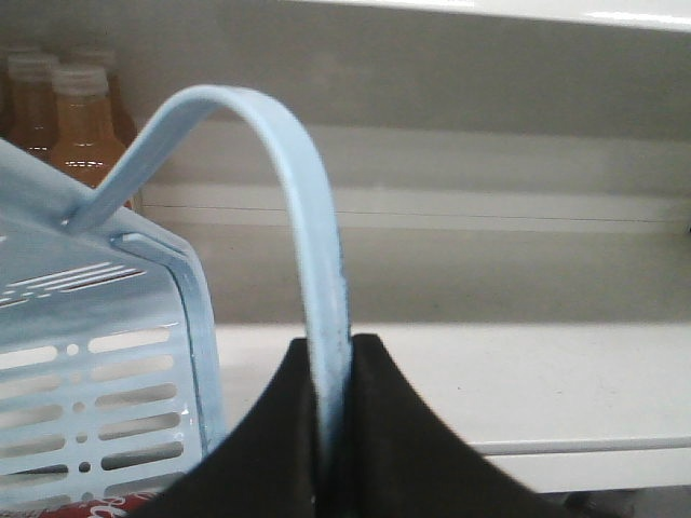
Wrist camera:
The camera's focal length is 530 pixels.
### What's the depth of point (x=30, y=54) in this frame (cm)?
46.5 cm from the camera.

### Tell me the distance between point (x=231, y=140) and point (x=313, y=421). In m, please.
0.545 m or so.

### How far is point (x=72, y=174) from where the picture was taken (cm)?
Point (x=72, y=174) sits about 43.1 cm away.

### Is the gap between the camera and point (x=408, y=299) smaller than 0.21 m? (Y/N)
N

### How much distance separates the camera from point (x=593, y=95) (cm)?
About 62.3 cm.

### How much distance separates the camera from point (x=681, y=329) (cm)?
53.4 cm.

